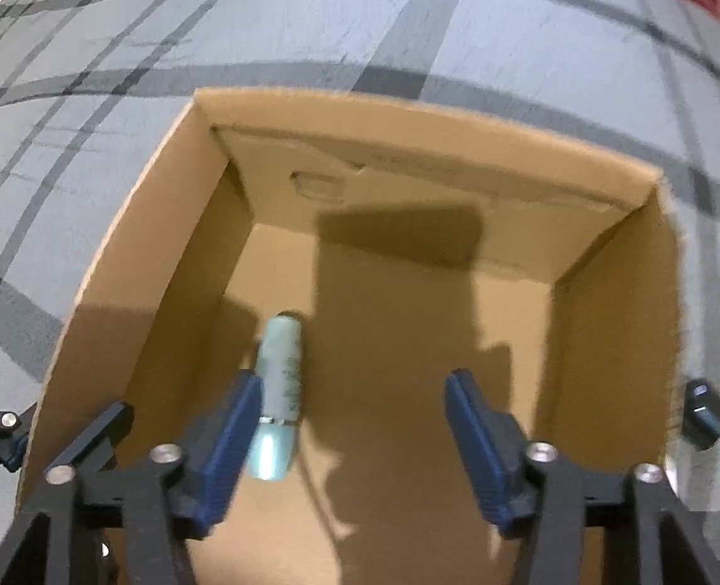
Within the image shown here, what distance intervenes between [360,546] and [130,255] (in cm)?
18.5

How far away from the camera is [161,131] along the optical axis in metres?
0.301

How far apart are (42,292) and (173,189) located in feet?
0.695

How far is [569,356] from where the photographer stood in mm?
192

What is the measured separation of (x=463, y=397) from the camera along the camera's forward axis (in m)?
0.101

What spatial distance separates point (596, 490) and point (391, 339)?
0.157 meters

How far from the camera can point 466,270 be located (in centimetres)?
23.0

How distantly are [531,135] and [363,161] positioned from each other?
77 mm

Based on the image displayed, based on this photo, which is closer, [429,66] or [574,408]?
[574,408]

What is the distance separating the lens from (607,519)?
0.213 feet

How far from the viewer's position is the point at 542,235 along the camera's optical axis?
17.9 centimetres

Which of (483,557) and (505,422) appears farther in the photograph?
(483,557)

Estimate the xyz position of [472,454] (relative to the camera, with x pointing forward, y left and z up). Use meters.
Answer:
(0.089, -0.029, -0.041)

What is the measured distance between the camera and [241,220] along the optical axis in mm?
231

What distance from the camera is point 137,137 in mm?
302

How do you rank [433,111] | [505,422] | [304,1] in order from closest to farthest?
[505,422] → [433,111] → [304,1]

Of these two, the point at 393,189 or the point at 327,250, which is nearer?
the point at 393,189

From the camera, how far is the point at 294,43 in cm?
32.9

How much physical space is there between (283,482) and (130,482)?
0.145m

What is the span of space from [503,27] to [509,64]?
74mm

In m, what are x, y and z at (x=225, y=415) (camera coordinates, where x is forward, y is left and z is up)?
(0.093, 0.035, -0.032)

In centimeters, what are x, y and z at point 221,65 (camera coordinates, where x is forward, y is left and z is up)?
(32.8, 14.2, 23.1)

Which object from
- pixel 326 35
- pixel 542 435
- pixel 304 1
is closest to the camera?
pixel 542 435
